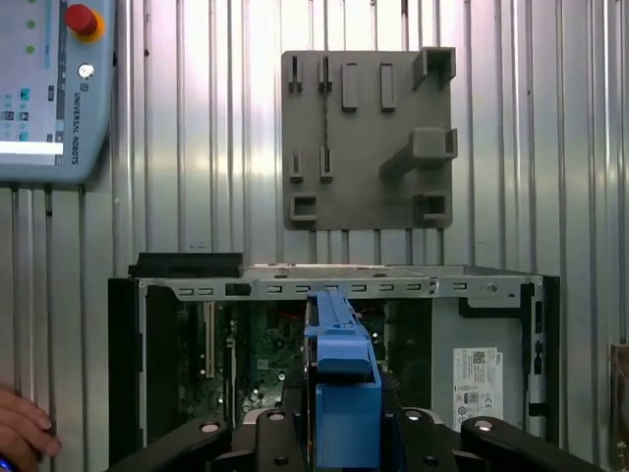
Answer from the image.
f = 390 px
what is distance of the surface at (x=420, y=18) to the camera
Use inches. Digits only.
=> 19.3
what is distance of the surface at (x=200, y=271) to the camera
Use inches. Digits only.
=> 12.7
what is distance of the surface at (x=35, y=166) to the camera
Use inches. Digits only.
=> 17.1
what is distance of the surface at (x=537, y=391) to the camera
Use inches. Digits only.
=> 12.6
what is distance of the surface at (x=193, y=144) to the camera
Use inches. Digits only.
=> 18.8
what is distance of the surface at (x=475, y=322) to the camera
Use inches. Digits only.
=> 12.9
